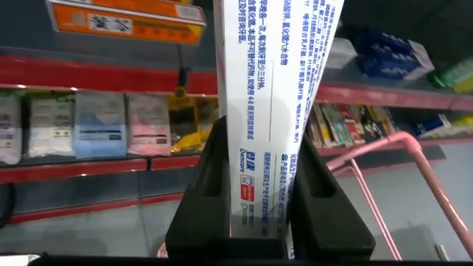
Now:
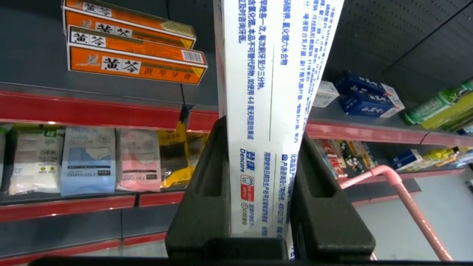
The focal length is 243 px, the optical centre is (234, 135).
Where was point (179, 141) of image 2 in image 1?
[188, 106]
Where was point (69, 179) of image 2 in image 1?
[82, 143]
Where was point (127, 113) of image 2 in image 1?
[121, 76]
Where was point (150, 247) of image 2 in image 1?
[167, 207]
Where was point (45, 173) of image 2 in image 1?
[60, 137]
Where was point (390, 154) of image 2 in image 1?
[414, 119]
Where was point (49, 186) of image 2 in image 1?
[65, 150]
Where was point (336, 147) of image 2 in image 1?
[355, 112]
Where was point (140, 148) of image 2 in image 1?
[149, 113]
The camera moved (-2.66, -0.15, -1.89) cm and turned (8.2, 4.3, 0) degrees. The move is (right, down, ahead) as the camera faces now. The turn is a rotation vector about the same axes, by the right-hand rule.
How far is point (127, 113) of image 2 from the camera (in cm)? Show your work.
Same point in image 1: (121, 76)
Lens distortion: small
Corrected for the turn = (121, 76) rotated by (-8.2, -4.3, 0) degrees = (101, 110)
Parallax in x = 101 - 127 = -26 px
Pixels from centre = 101 - 234 = -133 px
Depth = (focal length * move right - pixels from centre * move ahead) / parallax = (243 * (-2.66) - (-133) * (-1.89)) / (-26) = (-646.38 - 251.37) / (-26) = -897.75 / (-26) = 34.5 cm
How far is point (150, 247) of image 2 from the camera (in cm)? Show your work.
Same point in image 1: (167, 207)
Lens distortion: small
Corrected for the turn = (167, 207) rotated by (-8.2, -4.3, 0) degrees = (142, 249)
Parallax in x = 142 - 150 = -8 px, too small to triangulate
Depth by eye: about 103.5 cm
